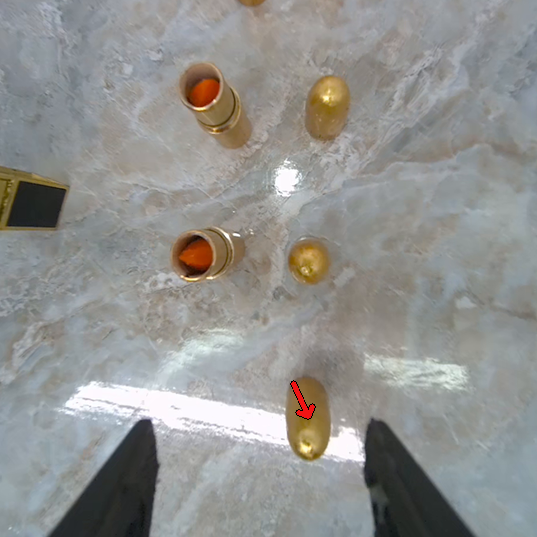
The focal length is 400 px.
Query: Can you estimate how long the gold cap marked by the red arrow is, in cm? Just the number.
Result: 3.6
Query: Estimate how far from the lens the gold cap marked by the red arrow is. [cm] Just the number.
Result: 15.5
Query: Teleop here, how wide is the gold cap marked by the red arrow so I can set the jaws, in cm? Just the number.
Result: 1.8
